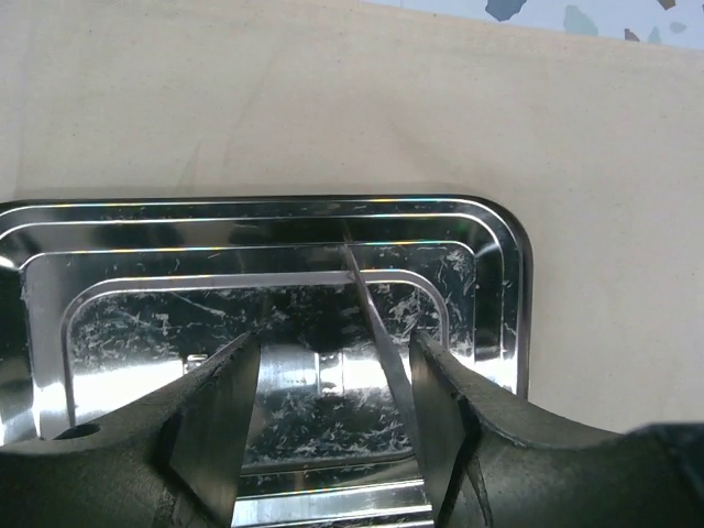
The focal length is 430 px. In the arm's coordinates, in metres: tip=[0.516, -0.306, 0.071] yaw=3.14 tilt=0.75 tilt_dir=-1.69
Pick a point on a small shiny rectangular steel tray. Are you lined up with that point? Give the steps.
Small shiny rectangular steel tray: at (121, 292)
Going straight down, the gripper lands at: (328, 310)
Offset right in the picture: about -0.089 m
Offset up in the picture: about 0.010 m
Picture right, in the arm's axes = (cos(yaw), sin(yaw)) = (cos(3.14), sin(3.14)) = (-1.000, 0.002)
Picture up, in the arm's axes = (-sin(yaw), cos(yaw)) = (-0.002, -1.000)
Move = offset right * picture right + offset up * picture up = -0.089 * (-1.000, 0.002) + 0.010 * (-0.002, -1.000) = (0.089, -0.010) m
New position = tip + move = (0.516, -0.306) + (0.089, -0.010) = (0.605, -0.316) m
Distance to move = sqrt(0.089^2 + (-0.010)^2) = 0.090 m
Lined up (within 0.02 m)? 0.090 >= 0.02, so no
